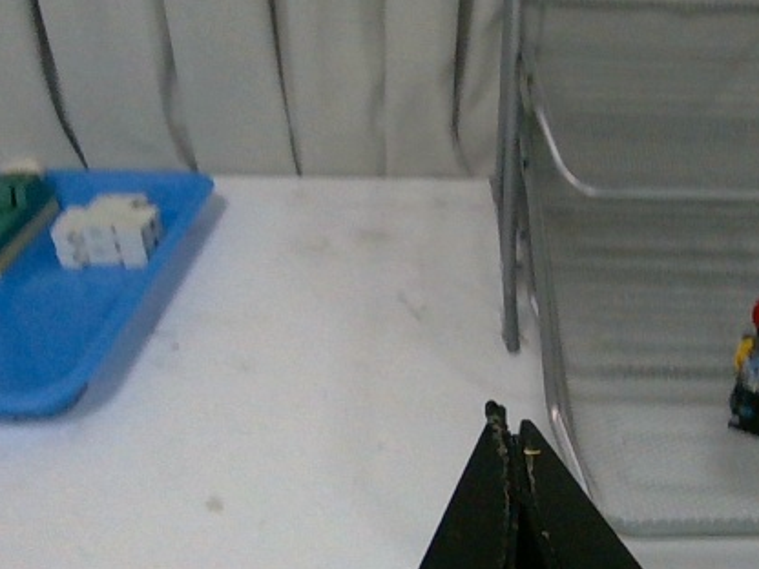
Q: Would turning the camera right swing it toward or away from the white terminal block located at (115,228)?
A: away from
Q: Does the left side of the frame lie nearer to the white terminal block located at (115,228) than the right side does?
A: yes
